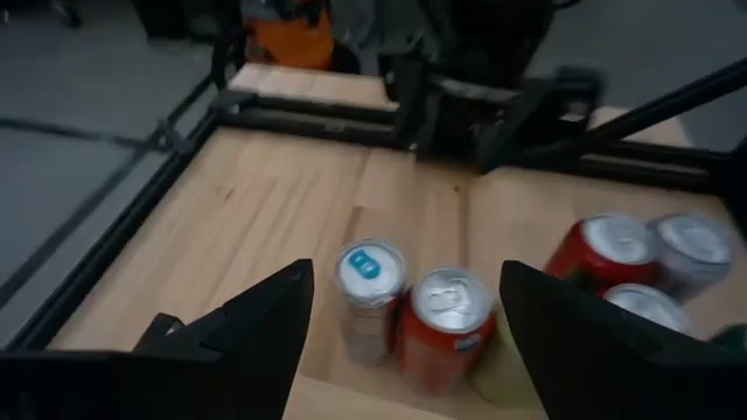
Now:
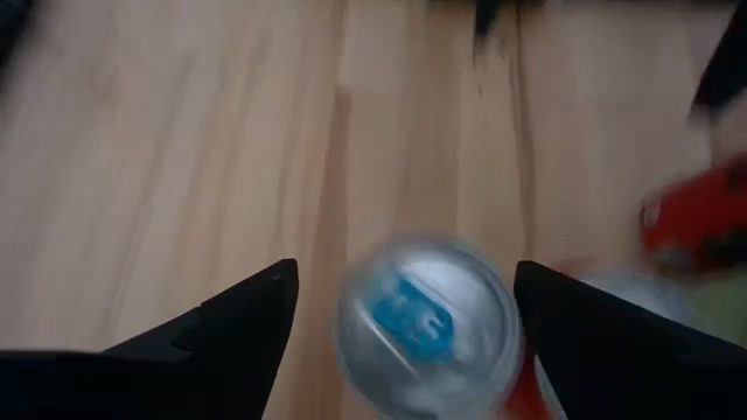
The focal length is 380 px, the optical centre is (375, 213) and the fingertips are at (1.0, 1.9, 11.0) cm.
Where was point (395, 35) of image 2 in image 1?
[393, 180]
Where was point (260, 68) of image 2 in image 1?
[312, 190]
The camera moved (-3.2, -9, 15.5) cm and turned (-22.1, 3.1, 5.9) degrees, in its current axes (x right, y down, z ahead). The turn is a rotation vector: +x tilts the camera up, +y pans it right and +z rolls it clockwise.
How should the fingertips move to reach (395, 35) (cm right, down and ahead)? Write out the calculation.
In image 1: (393, 180)
Lens distortion: small
With the camera's turn undone = (393, 180) rotated by (22.1, -3.1, -5.9) degrees = (361, 18)
Shift in x = 361 - 395 = -34 px
Pixels from centre = 361 - 375 = -14 px
Depth = (focal length * move right - pixels from centre * move ahead) / shift = (380 * (-3.2) - (-14) * 15.5) / (-34) = (-1216 - (-217)) / (-34) = -999 / (-34) = 29.4 cm
Right of the camera = (x - centre x) * depth / focal length = (395 - 375) * 29.4 / 380 = 1.5 cm
Down from the camera = (y - centre y) * depth / focal length = (35 - 213) * 29.4 / 380 = -13.8 cm
From the fingertips = (right, down, depth) - fingertips = (1.5, -13.8, 29.4) - (1.0, 1.9, 11.0) = (0.5, -15.7, 18.4) cm
Is that point where the fingertips would close? no
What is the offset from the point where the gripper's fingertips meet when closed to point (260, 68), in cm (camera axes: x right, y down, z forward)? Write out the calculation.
In image 1: (312, 190)
Lens distortion: small, but the shift is too small to rely on once the turn is undone
Depth ~ 27.5 cm
Right of the camera = (x - centre x) * depth / focal length = (260 - 375) * 27.5 / 380 = -8.3 cm
Down from the camera = (y - centre y) * depth / focal length = (68 - 213) * 27.5 / 380 = -10.5 cm
From the fingertips = (right, down, depth) - fingertips = (-8.3, -10.5, 27.5) - (1.0, 1.9, 11.0) = (-9.3, -12.4, 16.5) cm
Is that point where the fingertips would close? no
